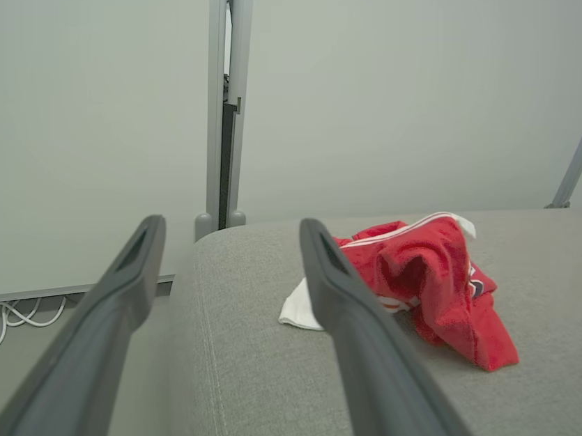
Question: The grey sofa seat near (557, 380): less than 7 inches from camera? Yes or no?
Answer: no

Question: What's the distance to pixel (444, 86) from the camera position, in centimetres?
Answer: 83.4 centimetres

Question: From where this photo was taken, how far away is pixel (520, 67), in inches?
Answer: 34.9 inches

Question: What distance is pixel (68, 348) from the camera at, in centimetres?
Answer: 5.8 centimetres

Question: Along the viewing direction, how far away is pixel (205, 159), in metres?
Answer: 0.701 metres

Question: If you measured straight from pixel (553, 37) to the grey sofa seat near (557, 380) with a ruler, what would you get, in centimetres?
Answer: 91.0 centimetres

